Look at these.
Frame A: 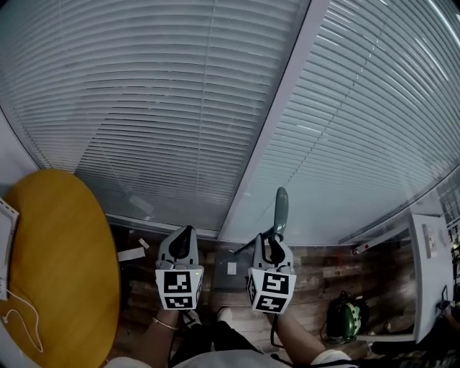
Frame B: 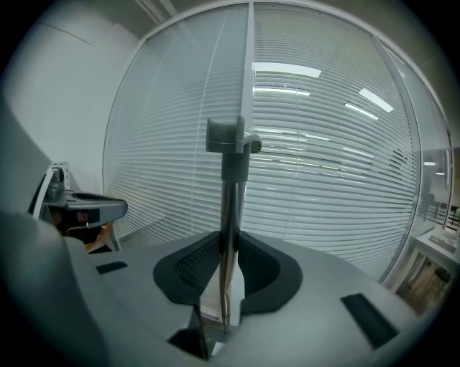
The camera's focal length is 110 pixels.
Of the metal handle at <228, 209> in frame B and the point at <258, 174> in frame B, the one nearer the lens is the metal handle at <228, 209> in frame B.
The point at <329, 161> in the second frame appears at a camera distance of 24.3 centimeters.
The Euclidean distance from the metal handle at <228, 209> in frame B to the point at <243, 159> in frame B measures 4.3 centimeters.
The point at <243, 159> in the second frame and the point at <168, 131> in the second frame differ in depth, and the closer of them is the point at <243, 159> in the second frame.
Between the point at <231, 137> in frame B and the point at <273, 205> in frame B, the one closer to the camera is the point at <231, 137> in frame B.
